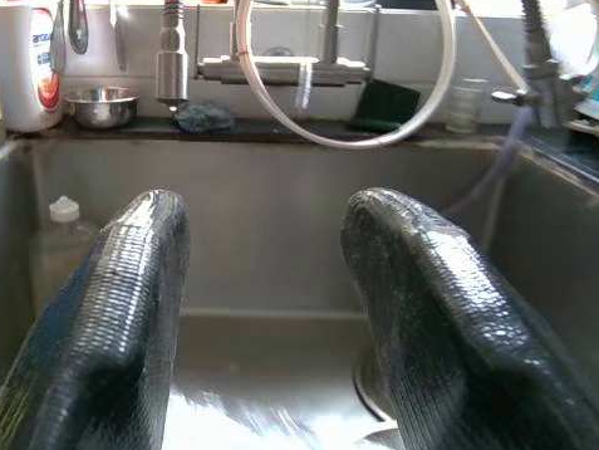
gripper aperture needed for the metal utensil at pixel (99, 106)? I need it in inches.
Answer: 2.9
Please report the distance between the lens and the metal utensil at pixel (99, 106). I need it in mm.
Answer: 546
